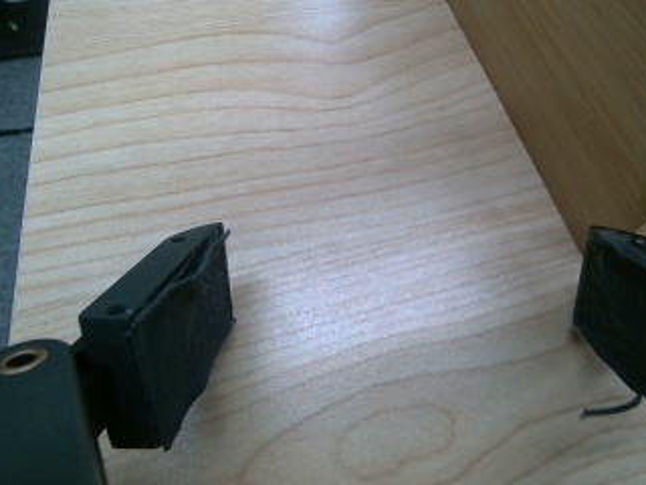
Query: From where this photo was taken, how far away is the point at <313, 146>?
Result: ~12.6cm
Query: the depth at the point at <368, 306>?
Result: ~10.3cm
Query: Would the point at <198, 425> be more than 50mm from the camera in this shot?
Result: yes
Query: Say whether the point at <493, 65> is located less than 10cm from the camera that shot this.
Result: no
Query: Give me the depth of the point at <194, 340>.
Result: ~7.6cm
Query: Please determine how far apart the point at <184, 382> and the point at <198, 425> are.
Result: ~2.6cm
